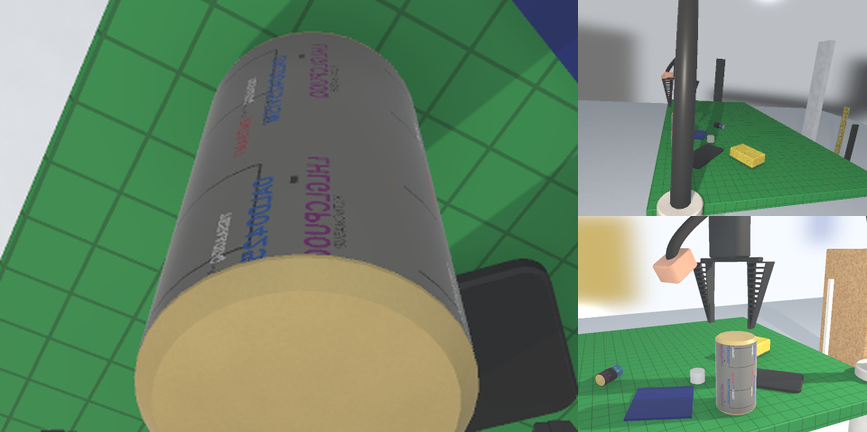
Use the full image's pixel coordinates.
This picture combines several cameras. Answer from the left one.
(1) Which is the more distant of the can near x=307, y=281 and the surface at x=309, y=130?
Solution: The surface at x=309, y=130
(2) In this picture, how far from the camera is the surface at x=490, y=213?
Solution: Approx. 26.4 centimetres
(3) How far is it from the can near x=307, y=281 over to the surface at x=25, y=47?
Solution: Approx. 102.8 centimetres
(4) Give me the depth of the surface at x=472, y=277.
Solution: Approx. 27.3 centimetres
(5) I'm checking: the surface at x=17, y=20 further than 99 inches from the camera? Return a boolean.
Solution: False
